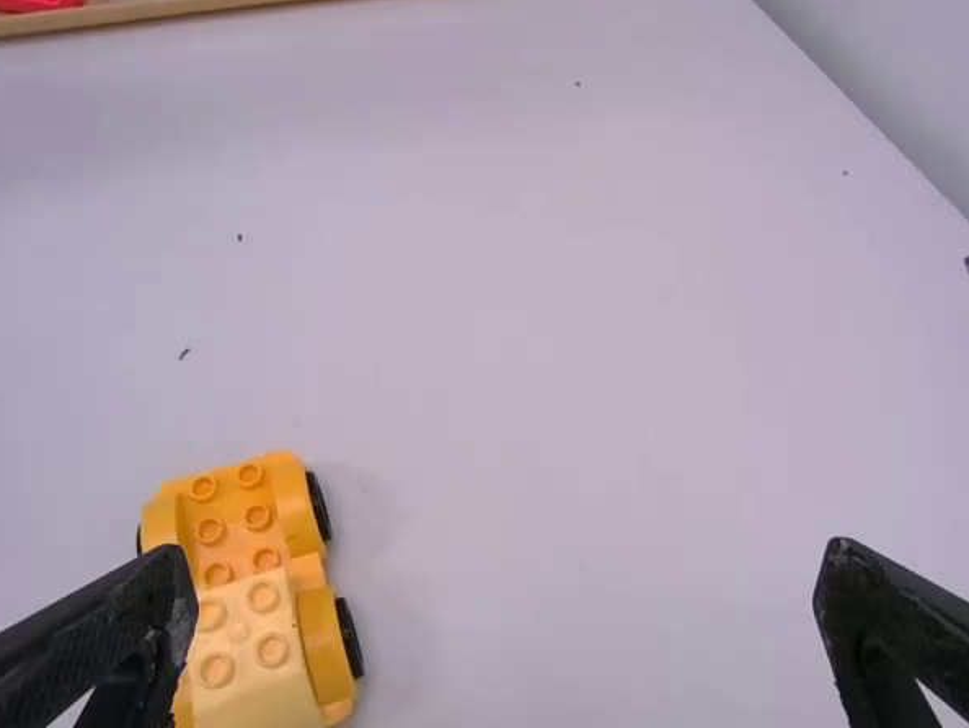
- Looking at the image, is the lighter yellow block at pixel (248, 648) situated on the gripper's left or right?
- left
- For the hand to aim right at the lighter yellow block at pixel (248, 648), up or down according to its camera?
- down
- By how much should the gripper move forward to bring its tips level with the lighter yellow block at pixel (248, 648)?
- around 59 mm
